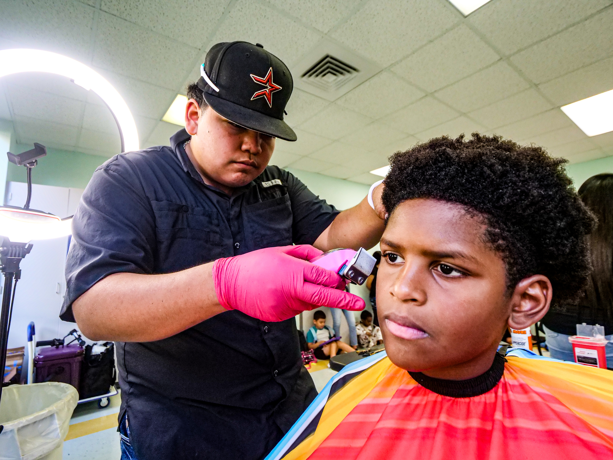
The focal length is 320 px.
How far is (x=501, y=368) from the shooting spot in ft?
2.93

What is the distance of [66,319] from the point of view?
32.8 inches

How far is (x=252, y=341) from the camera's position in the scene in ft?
3.44

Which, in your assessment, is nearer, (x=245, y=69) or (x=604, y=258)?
(x=245, y=69)

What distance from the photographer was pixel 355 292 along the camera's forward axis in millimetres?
6266

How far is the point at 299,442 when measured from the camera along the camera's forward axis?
2.97ft

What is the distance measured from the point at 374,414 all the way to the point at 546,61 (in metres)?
3.38

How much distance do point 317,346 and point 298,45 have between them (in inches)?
170

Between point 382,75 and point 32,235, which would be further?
point 382,75

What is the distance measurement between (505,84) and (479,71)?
42 centimetres

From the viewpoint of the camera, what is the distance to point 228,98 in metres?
1.03

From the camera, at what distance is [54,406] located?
184 cm

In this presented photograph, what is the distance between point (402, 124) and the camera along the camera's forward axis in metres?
4.01

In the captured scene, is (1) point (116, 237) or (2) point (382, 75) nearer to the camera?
(1) point (116, 237)

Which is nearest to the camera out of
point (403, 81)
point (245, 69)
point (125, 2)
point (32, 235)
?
point (245, 69)

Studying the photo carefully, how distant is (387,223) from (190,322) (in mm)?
585

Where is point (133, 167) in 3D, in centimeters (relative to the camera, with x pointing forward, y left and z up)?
(101, 55, 20)

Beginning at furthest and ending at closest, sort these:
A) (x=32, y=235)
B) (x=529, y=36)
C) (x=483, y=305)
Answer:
(x=529, y=36) > (x=32, y=235) > (x=483, y=305)

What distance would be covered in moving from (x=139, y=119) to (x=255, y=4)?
89.7 inches

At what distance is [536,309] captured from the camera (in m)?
0.80

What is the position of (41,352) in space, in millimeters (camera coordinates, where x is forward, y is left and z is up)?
(3385, 2797, -1297)

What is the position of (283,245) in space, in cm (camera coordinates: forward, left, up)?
(123, 9, -6)

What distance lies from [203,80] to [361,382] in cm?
113
